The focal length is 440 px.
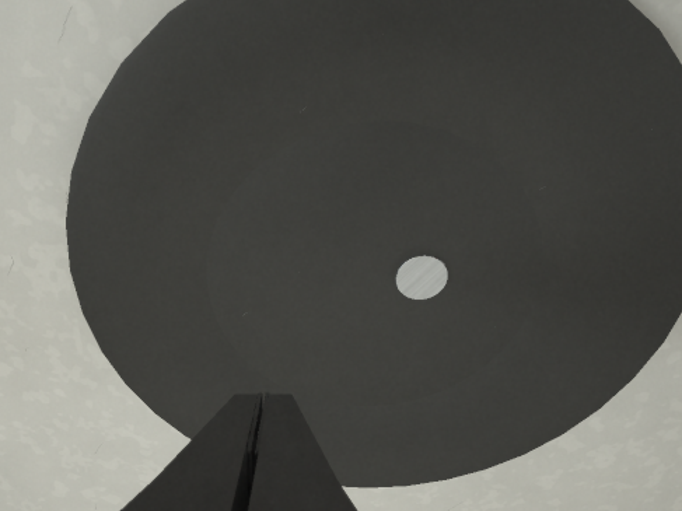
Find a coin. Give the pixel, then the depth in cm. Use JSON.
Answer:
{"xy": [422, 276], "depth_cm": 18.6}

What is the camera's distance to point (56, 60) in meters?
0.147

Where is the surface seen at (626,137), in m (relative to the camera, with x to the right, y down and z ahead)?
(0.092, -0.038, 0.155)

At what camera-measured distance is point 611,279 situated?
18.3 centimetres

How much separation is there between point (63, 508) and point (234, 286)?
226 millimetres

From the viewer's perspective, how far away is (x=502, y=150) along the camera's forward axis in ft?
0.536

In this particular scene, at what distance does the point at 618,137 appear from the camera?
156 millimetres

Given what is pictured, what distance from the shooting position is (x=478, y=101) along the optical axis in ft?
0.499

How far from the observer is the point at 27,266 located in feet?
0.604

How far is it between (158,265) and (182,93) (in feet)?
0.227

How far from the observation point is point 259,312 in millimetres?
195

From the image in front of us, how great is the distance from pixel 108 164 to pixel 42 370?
5.22 inches

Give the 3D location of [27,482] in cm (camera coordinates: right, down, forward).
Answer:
(-20.1, 14.5, 25.7)

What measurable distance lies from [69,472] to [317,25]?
0.285 meters

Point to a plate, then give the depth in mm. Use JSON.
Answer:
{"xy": [380, 161], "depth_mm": 164}

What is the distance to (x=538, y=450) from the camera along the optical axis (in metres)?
0.249
